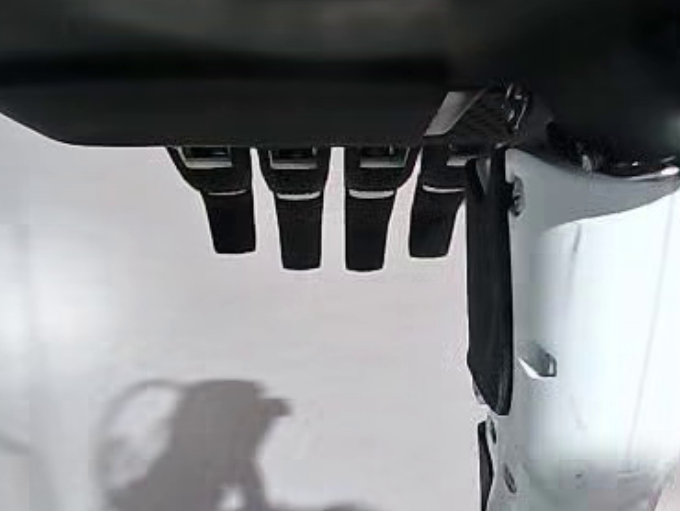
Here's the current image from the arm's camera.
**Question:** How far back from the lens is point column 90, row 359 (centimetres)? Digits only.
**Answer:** 59.5

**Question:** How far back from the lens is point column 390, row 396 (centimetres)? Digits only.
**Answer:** 63.1

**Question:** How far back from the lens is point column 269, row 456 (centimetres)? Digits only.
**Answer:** 57.9

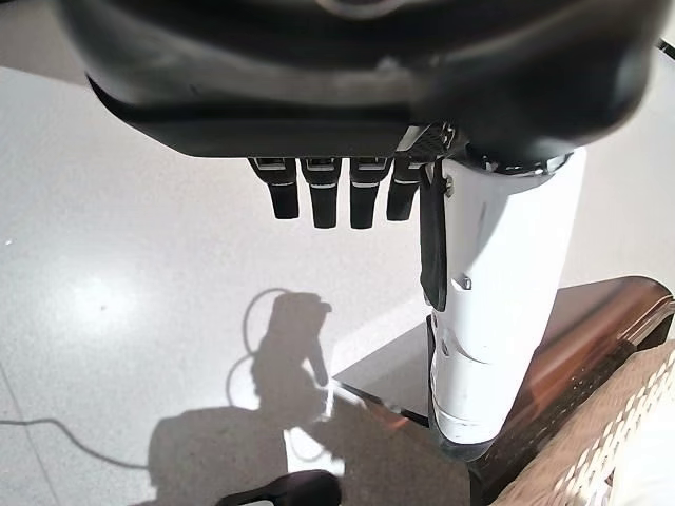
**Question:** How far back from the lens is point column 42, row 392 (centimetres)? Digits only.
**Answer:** 51.9

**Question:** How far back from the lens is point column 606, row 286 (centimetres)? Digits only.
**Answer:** 36.9

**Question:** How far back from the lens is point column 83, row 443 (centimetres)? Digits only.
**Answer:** 50.1

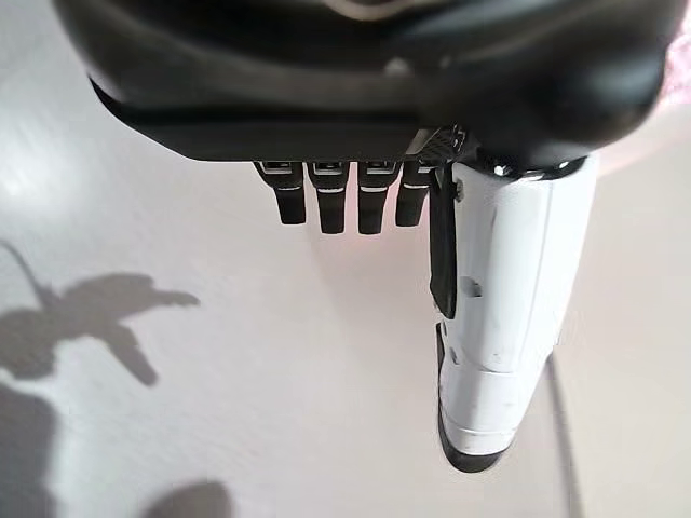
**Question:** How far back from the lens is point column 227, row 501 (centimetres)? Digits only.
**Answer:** 51.2

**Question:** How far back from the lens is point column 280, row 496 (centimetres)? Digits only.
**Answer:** 56.2

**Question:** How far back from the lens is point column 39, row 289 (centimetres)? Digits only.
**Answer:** 44.3

